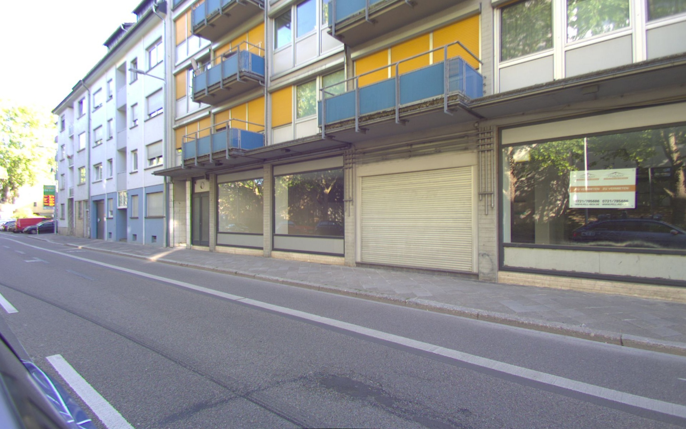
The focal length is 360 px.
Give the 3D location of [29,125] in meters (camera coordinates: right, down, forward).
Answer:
(-67.23, -18.56, 77.66)

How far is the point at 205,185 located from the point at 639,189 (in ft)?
50.1

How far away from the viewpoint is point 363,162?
33.8ft

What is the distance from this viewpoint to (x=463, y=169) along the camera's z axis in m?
8.40

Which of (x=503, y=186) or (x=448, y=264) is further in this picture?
(x=448, y=264)

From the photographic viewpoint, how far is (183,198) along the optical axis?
18.8 meters

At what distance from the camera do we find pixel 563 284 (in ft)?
23.0

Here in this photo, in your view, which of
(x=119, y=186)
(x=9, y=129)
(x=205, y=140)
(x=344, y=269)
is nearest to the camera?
(x=344, y=269)

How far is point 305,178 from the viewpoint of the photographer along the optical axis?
13.5m

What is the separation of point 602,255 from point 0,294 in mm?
12167

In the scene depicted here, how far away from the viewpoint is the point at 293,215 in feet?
62.8

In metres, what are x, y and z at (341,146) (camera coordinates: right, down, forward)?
(0.10, -1.94, 10.73)

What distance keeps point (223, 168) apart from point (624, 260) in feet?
44.8

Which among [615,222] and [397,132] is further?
[615,222]

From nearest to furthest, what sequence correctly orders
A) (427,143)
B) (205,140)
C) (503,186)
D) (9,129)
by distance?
(503,186), (427,143), (205,140), (9,129)

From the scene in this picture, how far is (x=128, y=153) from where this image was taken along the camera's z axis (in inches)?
901

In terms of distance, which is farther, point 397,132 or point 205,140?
point 205,140

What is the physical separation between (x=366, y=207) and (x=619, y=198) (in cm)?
574

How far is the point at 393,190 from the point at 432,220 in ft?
4.57

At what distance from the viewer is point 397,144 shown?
377 inches

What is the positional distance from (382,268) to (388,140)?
3392mm

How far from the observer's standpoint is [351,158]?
10.4 metres

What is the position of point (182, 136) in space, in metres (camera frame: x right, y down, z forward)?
(-7.87, -3.77, 18.02)
